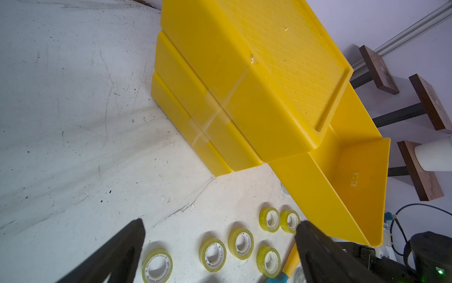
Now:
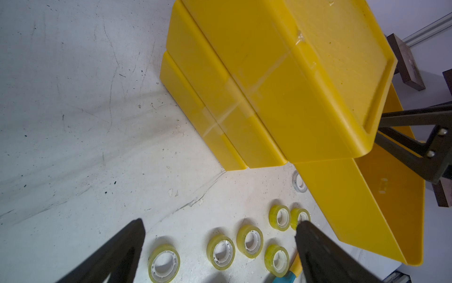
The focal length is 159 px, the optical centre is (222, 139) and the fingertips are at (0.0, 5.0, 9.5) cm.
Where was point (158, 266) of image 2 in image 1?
[151, 271]
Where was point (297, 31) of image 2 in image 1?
[251, 54]
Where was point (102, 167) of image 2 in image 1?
[98, 177]
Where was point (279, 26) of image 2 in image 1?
[237, 51]
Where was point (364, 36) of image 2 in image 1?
[320, 52]
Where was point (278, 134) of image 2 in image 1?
[252, 137]
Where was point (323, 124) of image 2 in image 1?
[282, 126]
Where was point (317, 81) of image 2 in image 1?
[271, 91]
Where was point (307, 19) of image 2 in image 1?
[262, 43]
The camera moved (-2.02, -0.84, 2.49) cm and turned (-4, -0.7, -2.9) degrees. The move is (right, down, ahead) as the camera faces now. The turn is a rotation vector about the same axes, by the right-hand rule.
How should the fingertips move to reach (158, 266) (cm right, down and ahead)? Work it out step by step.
In image 1: (151, 271)
Lens distortion: small
Corrected for the turn = (151, 271) rotated by (4, 0.7, 2.9) degrees = (151, 249)
Parallax in y = 249 - 266 = -17 px
Pixels from centre = 249 - 139 = 110 px
Depth = (focal length × move down - pixels from centre × move ahead) / parallax = (159 × (-0.84) - 110 × 2.49) / (-17) = (-133.56 - 273.9) / (-17) = -407.46 / (-17) = 24.0 cm
Right of the camera ≈ -9.7 cm
Down from the camera ≈ 18.0 cm
From the fingertips = (right, down, depth) - fingertips = (-9.7, 18.0, 24.0) - (0.0, 5.0, 9.5) = (-9.7, 13.0, 14.5) cm
Would closing now pinch that exact spot? no
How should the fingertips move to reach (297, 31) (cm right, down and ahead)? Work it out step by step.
In image 1: (251, 54)
Lens distortion: small
Corrected for the turn = (251, 54) rotated by (4, 0.7, 2.9) degrees = (259, 41)
Parallax in x = 259 - 297 = -38 px
Pixels from centre = 259 - 222 = 37 px
Depth = (focal length × move right - pixels from centre × move ahead) / parallax = (159 × (-2.02) - 37 × 2.49) / (-38) = (-321.18 - 92.13) / (-38) = -413.31 / (-38) = 10.9 cm
Right of the camera ≈ 5.2 cm
Down from the camera ≈ -6.9 cm
From the fingertips = (right, down, depth) - fingertips = (5.2, -6.9, 10.9) - (0.0, 5.0, 9.5) = (5.2, -11.9, 1.4) cm
Would closing now pinch that exact spot? no
